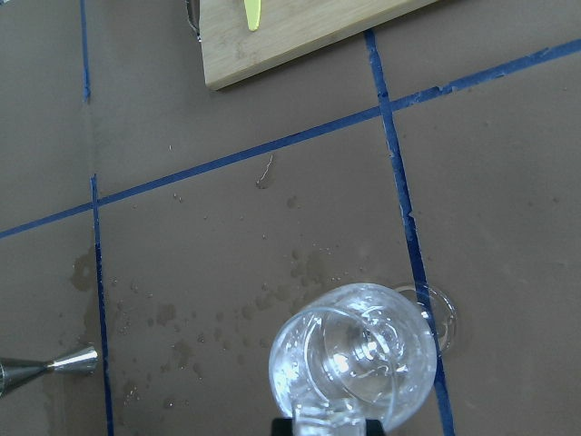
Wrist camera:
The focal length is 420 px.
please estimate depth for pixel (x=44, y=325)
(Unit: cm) 59.0 cm
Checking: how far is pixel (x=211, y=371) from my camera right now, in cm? 45.6 cm
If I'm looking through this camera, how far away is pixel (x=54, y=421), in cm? 56.2 cm
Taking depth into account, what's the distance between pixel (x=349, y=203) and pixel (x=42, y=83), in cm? 54.1 cm
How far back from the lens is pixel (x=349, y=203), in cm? 40.2 cm
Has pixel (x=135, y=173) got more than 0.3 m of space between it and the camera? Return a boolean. true
